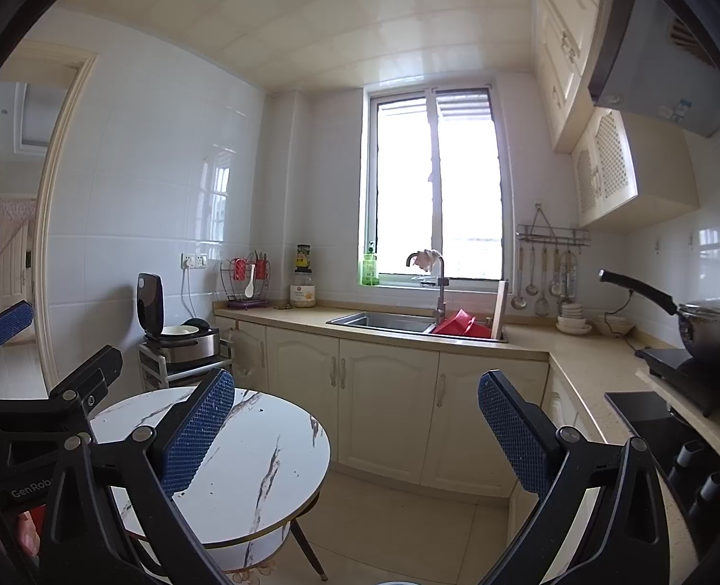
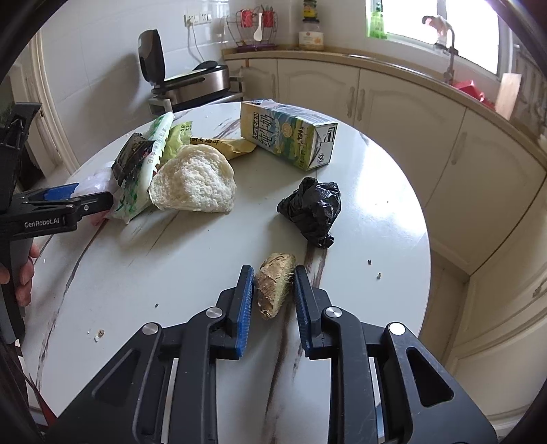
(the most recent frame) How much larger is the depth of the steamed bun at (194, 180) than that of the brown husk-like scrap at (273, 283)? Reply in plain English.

The gap is 0.1 feet.

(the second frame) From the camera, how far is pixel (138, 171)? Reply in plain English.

0.5 feet.

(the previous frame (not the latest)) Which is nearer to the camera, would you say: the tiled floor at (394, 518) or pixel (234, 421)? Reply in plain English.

Pixel (234, 421) is closest.

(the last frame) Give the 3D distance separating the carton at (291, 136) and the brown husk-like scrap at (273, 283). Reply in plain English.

I'd say 0.4 feet.

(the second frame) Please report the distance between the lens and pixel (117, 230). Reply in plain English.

0.5 feet.

